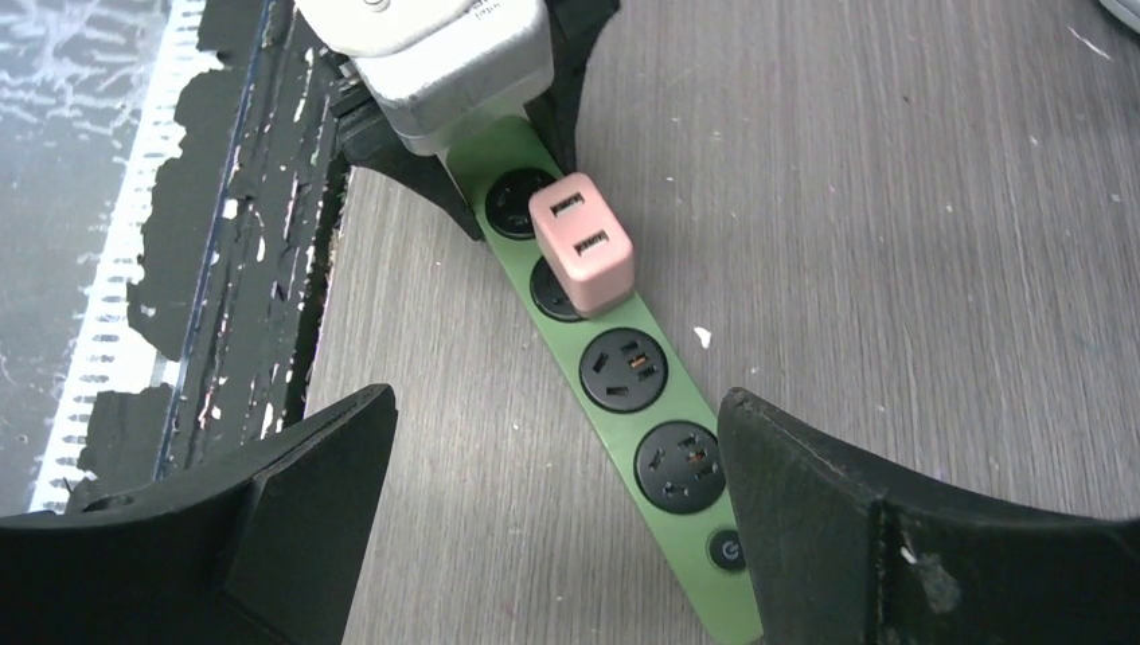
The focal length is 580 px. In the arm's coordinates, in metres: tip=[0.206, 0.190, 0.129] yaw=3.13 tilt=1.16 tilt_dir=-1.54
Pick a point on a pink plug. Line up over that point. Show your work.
Pink plug: pixel (584, 241)
Going straight down, the gripper lands at: (577, 443)
Error right in the picture ≈ 0.006 m
Error up in the picture ≈ 0.064 m
Picture right, in the arm's axes = (cos(yaw), sin(yaw)) = (cos(3.13), sin(3.13)) = (-1.000, 0.012)
Picture up, in the arm's axes = (-sin(yaw), cos(yaw)) = (-0.012, -1.000)
Move = error right · picture right + error up · picture up = 0.006 · (-1.000, 0.012) + 0.064 · (-0.012, -1.000) = (-0.007, -0.064) m
Goal = tip + move = (0.206, 0.190) + (-0.007, -0.064) = (0.199, 0.126) m
Distance to move = √((-0.007)² + (-0.064)²) = 0.064 m
Lined up before moving (within 0.02 m)? 0.064 ≥ 0.02, so no
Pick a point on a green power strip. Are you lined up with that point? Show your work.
Green power strip: pixel (504, 148)
Going straight down, the gripper lands at: (577, 443)
Error right in the picture ≈ -0.033 m
Error up in the picture ≈ 0.135 m
Picture right, in the arm's axes = (cos(yaw), sin(yaw)) = (cos(3.13), sin(3.13)) = (-1.000, 0.012)
Picture up, in the arm's axes = (-sin(yaw), cos(yaw)) = (-0.012, -1.000)
Move = error right · picture right + error up · picture up = -0.033 · (-1.000, 0.012) + 0.135 · (-0.012, -1.000) = (0.031, -0.135) m
Goal = tip + move = (0.206, 0.190) + (0.031, -0.135) = (0.237, 0.055) m
Distance to move = √(0.031² + (-0.135)²) = 0.139 m
Lined up (within 0.02 m)? 0.139 ≥ 0.02, so no
